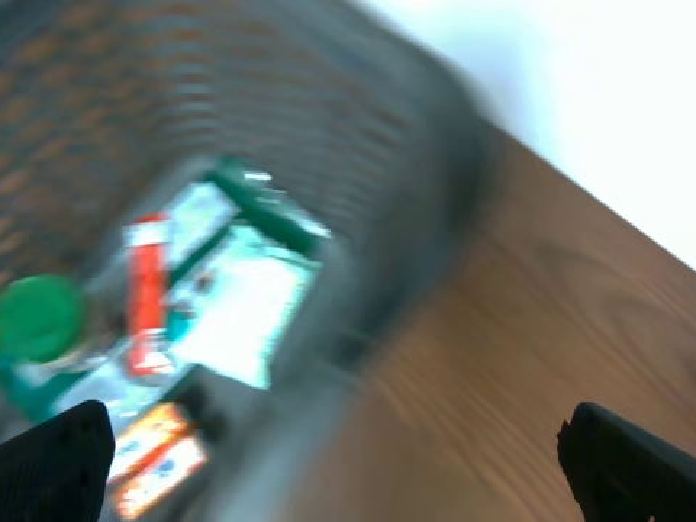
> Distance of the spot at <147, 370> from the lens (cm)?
41.8
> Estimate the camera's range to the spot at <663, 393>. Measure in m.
0.510
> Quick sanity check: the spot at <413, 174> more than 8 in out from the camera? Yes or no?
Yes.
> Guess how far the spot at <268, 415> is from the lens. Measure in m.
0.428
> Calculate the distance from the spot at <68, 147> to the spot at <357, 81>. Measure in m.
0.224
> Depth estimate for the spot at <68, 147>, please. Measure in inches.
13.7
